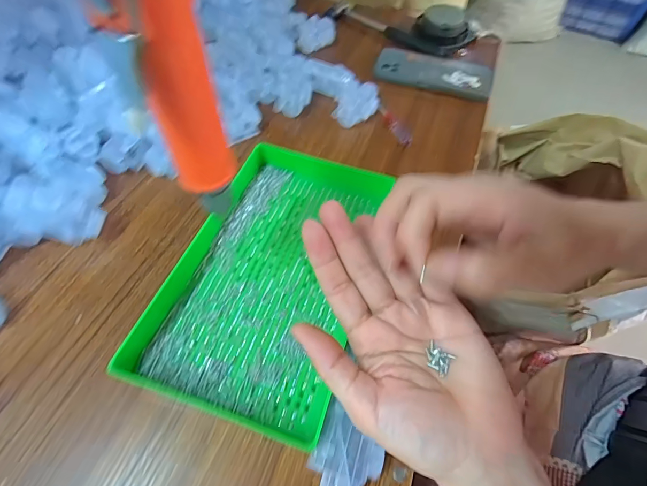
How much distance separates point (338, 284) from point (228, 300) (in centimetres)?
12.6

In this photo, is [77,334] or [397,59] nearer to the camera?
[77,334]

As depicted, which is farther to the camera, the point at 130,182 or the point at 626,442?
the point at 130,182

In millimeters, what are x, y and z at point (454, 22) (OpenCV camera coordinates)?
(201, -337, 537)

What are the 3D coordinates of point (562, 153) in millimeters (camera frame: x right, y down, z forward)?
(397, -149, 585)

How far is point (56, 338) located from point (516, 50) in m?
2.244

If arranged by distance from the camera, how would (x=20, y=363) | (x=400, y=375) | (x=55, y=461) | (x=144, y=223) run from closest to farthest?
(x=400, y=375)
(x=55, y=461)
(x=20, y=363)
(x=144, y=223)

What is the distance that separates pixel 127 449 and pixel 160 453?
0.023 m

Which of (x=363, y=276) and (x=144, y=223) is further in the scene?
(x=144, y=223)

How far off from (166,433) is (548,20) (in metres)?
2.294

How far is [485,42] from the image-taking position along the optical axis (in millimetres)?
564

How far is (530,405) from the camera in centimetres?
33.3

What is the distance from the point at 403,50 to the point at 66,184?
18.78 inches

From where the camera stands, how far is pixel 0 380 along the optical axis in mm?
257

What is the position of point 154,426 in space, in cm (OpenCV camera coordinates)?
(-12.1, 13.1, 25.2)

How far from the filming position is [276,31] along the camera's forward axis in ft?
1.719

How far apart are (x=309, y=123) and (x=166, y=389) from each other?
344 mm

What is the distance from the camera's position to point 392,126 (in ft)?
1.457

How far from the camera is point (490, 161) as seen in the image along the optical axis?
0.646 metres

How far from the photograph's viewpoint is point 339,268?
8.10 inches

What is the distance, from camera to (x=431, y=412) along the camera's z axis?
17.5 centimetres

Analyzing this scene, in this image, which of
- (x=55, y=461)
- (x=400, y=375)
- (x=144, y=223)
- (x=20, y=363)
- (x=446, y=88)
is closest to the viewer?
(x=400, y=375)

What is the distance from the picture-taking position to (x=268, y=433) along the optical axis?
0.721 ft
